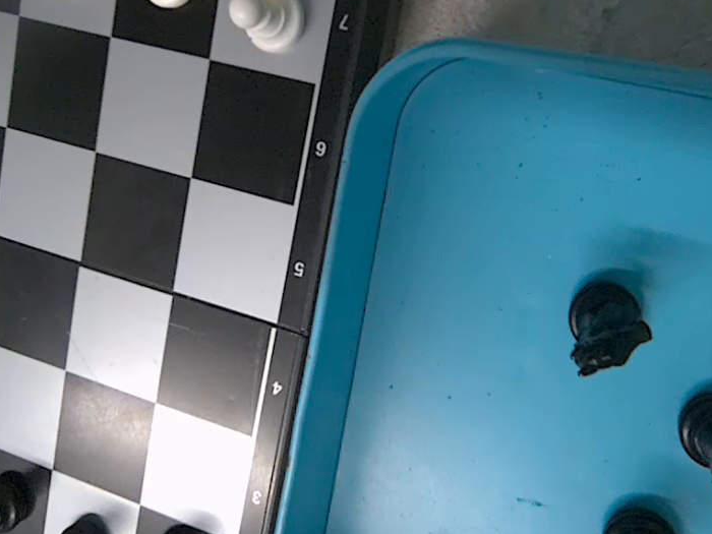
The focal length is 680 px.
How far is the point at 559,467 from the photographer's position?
0.640 ft

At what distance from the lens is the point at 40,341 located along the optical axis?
21.7 centimetres

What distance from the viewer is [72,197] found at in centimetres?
20.5

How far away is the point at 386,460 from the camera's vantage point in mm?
208

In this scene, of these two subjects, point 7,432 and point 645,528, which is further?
point 7,432

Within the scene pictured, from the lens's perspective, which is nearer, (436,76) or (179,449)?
(436,76)

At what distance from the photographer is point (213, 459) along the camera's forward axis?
0.684ft

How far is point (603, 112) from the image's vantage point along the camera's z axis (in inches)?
6.83

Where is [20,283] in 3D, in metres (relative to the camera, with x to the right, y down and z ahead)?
(-0.104, 0.004, 0.215)

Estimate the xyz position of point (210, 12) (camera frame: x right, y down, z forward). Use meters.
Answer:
(-0.040, -0.066, 0.183)

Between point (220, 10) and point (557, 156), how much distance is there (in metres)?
0.098

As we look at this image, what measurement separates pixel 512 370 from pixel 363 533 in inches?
2.61

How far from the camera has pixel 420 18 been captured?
0.184 m

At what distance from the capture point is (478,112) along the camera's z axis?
7.14 inches

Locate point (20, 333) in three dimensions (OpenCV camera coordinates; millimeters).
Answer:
(-105, 18, 218)

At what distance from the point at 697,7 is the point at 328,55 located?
0.093 m

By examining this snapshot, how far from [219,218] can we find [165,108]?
3.3 cm

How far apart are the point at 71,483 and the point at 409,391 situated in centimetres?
11.1

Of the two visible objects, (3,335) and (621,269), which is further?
(3,335)

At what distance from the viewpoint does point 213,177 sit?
19.2 cm

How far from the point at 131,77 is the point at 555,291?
5.14 inches
